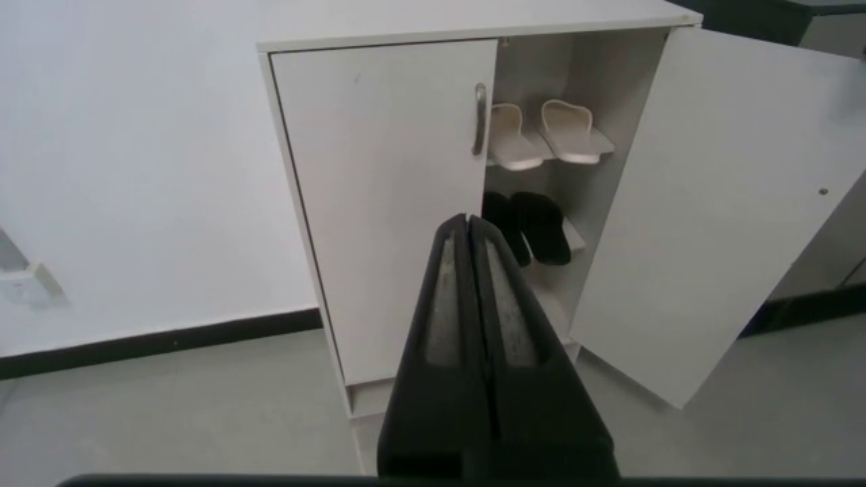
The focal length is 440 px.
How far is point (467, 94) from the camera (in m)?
0.584
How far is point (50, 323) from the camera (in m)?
1.064
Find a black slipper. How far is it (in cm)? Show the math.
Position in the image: (539, 215)
Edge pixels: (524, 233), (562, 222)
Size in the image = sqrt((562 - 524)**2 + (233 - 222)**2) = 40 px
Physical size ~ 9.1 cm
Distance from the camera = focal length * physical size / size in the image = 440 * 9.1 / 40 = 100.1 cm
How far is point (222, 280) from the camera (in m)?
1.089
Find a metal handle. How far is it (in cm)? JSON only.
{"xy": [479, 87], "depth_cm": 57.9}
